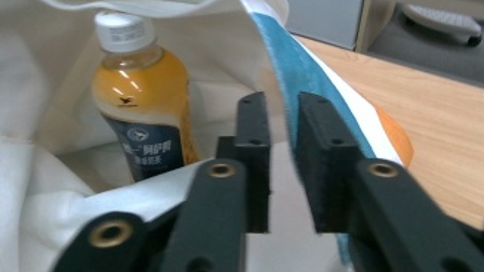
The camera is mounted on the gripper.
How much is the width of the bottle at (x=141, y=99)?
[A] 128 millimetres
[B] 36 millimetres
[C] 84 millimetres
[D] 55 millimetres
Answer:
D
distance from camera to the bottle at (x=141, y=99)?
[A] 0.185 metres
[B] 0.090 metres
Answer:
A
